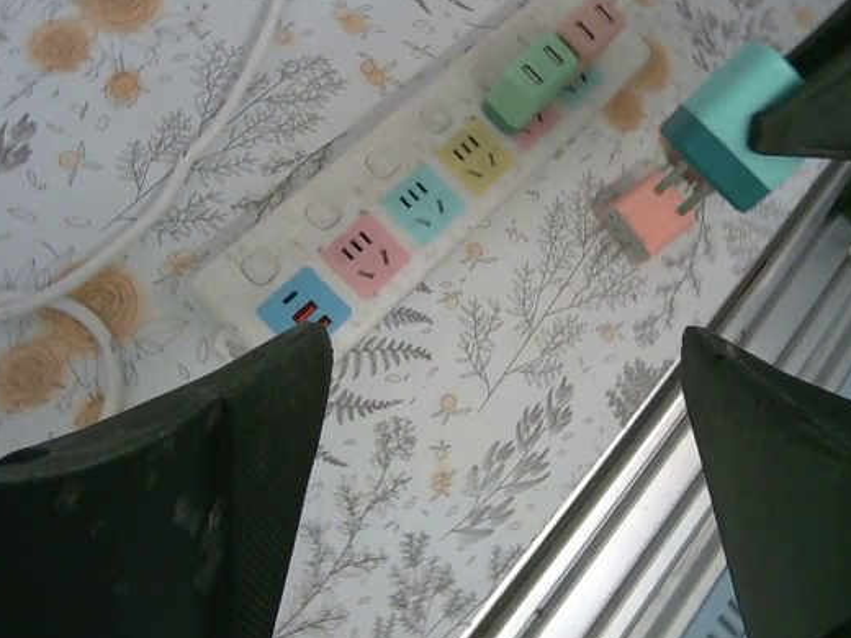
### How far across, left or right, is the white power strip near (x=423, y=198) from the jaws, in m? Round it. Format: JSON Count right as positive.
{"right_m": -0.04}

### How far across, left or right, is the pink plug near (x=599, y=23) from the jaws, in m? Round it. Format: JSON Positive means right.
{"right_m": 0.05}

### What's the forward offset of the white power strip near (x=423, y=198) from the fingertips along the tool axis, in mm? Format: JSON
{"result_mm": 166}

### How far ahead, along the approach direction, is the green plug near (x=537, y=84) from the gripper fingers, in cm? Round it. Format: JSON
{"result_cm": 20}

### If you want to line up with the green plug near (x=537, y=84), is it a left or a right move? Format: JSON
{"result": "right"}

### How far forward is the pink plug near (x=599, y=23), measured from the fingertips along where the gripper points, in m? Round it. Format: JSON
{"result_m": 0.24}

